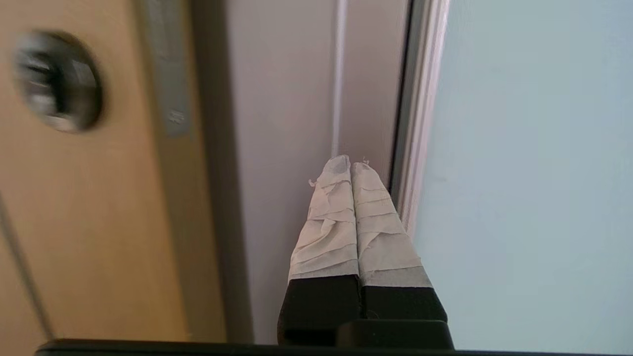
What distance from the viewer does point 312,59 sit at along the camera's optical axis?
0.221m

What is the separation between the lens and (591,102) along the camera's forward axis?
0.728 feet

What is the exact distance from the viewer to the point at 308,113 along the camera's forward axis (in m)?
0.238

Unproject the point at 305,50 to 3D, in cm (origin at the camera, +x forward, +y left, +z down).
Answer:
(22.0, 0.8, -8.9)

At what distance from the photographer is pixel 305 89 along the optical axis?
0.231 metres

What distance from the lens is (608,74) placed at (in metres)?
0.211

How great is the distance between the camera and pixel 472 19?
20.2 centimetres

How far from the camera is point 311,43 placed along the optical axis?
21.8 centimetres

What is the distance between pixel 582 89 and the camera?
0.220m

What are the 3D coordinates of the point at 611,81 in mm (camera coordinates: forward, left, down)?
(213, -193, -66)

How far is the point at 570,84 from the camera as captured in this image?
0.726 ft
